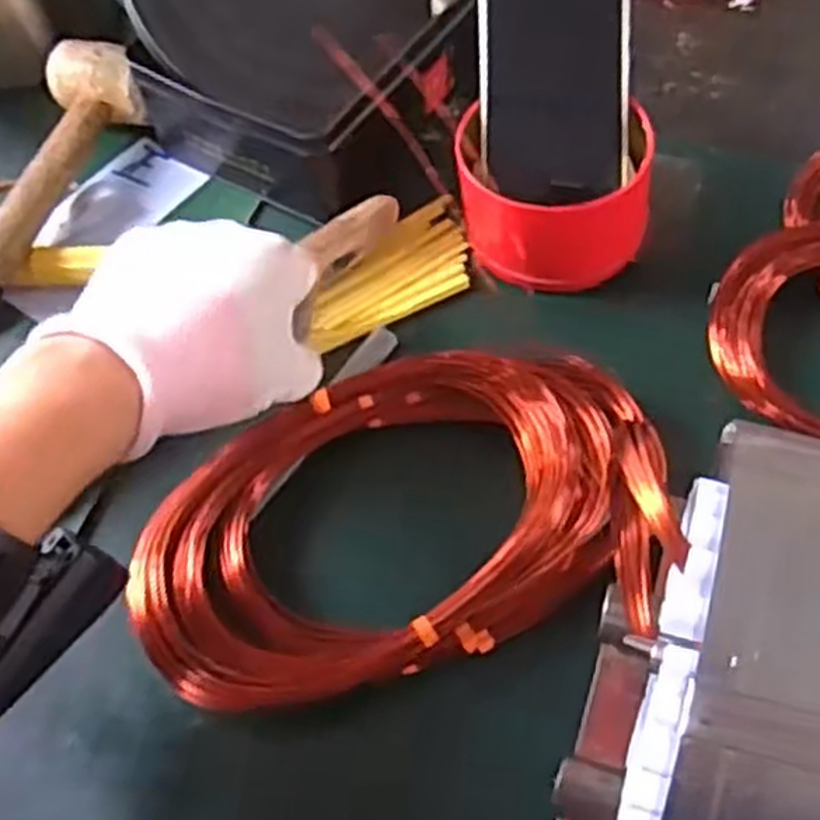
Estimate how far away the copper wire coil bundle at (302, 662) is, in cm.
43.8
